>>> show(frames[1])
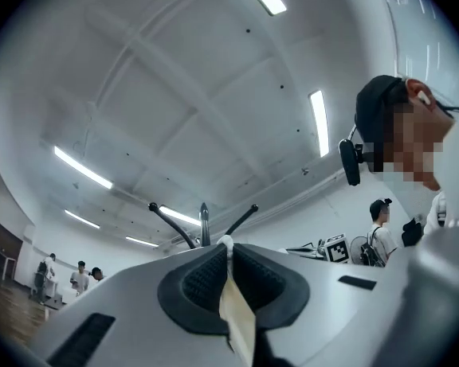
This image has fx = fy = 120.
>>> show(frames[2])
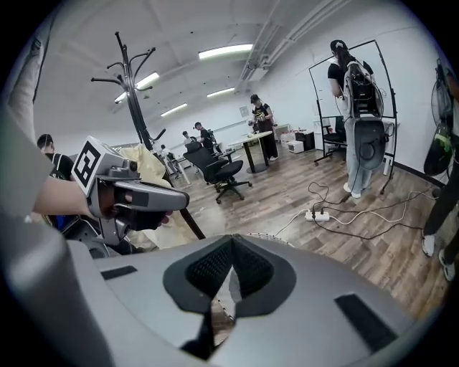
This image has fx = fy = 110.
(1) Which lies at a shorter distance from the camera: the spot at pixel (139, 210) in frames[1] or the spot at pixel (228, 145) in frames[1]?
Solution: The spot at pixel (228, 145) in frames[1]
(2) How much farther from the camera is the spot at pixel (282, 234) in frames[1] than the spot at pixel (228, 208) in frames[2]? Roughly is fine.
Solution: 1.3 m
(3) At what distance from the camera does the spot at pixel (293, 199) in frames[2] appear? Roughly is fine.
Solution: 1.2 m
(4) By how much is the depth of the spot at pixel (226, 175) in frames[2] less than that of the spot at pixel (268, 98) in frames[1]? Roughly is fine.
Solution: 0.5 m
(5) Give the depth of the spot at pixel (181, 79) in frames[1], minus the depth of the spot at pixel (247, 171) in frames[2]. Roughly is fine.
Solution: -1.1 m
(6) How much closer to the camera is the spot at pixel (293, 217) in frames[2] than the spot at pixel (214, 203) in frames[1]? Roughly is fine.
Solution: 2.8 m
